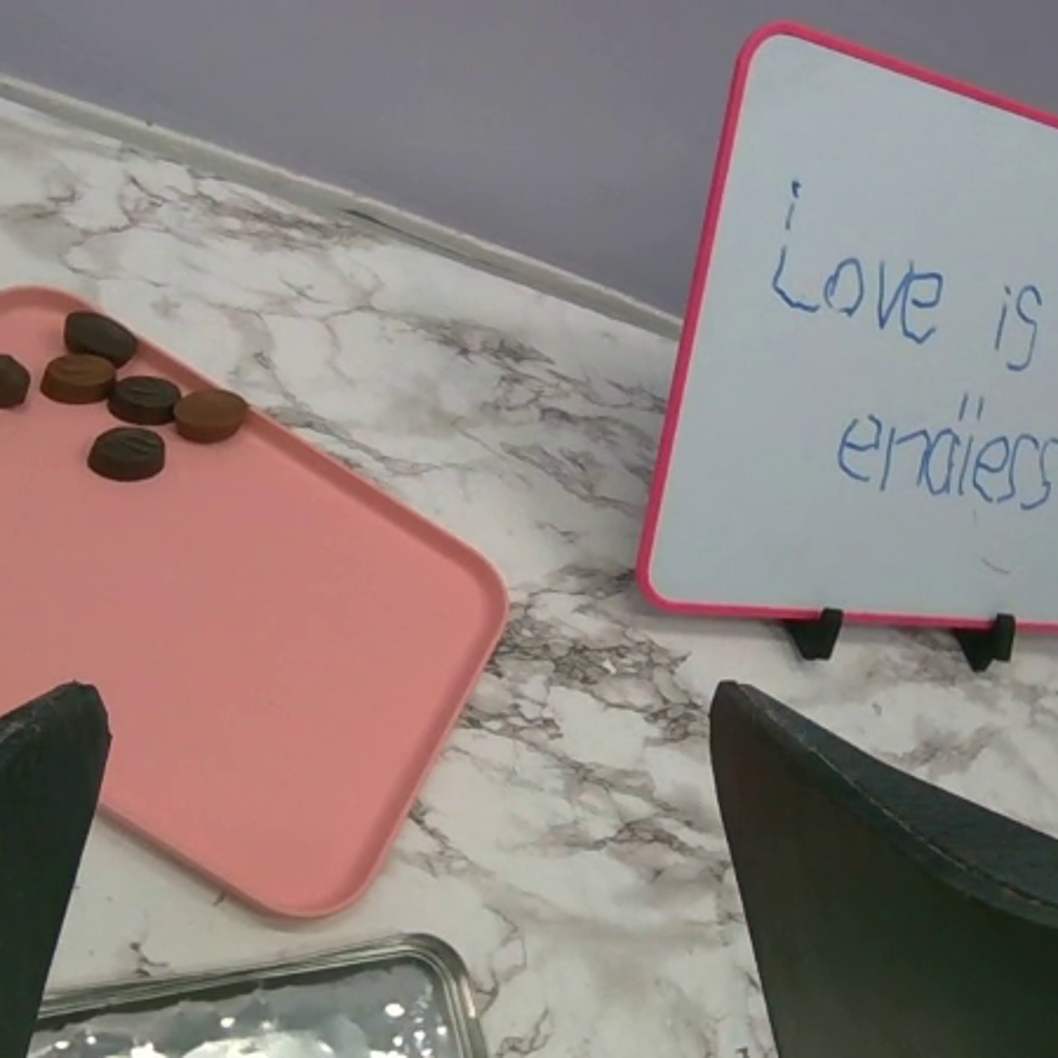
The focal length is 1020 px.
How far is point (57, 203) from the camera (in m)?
0.582
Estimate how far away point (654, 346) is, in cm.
73.8
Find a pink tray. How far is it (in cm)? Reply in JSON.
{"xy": [273, 617], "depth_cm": 47.7}
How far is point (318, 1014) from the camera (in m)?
0.384
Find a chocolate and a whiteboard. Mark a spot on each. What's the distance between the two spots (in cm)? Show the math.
Chocolate: at (130, 452), depth ≈ 48.3 cm
Whiteboard: at (974, 269), depth ≈ 57.3 cm
Offset across the image ≈ 46.4 cm
Depth offset = 57.3 − 48.3 = 9.0 cm
Distance = √(offset across the image² + depth offset²) = √(46.4² + 9.0²) = 47.3 cm
